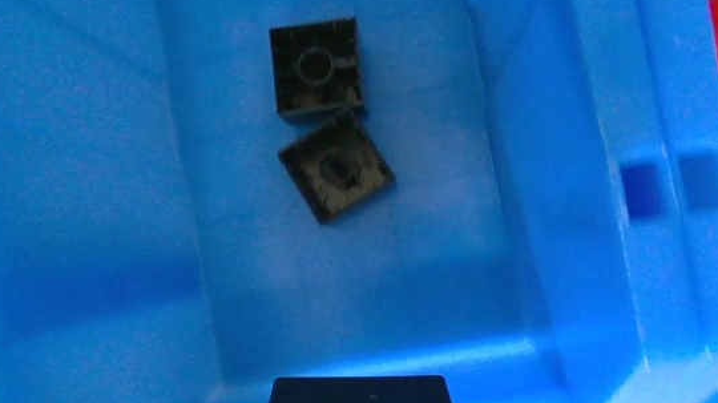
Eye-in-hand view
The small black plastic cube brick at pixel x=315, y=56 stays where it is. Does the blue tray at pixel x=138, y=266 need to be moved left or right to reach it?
Right.
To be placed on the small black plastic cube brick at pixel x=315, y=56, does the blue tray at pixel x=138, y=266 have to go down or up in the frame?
Up.
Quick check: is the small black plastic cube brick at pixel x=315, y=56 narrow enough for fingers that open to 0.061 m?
Yep.
